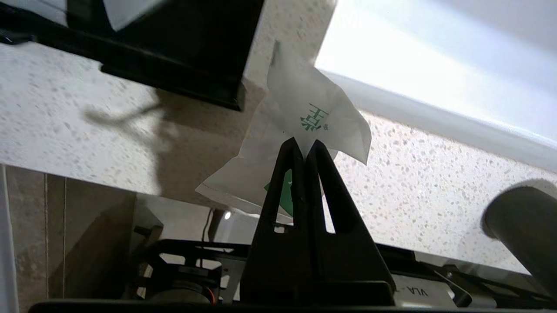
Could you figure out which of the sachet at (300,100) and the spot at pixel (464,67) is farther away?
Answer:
the spot at pixel (464,67)
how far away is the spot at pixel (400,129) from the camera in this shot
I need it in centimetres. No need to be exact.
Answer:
24 centimetres
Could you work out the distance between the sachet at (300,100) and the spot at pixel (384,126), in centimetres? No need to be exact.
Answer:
14 centimetres
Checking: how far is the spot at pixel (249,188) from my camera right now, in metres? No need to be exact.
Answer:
0.15 metres
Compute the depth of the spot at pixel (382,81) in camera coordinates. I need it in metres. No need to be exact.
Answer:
0.35 metres
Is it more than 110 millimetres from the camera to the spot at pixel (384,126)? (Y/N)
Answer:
Y
